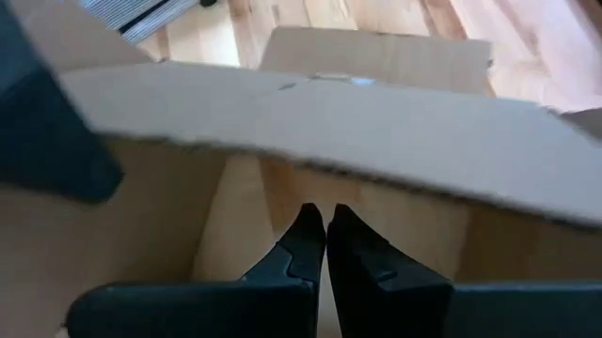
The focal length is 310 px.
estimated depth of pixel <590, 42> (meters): 0.255
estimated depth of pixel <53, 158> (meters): 0.072
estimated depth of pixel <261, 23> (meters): 0.358
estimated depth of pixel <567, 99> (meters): 0.250
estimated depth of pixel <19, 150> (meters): 0.068
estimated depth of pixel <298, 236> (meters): 0.077
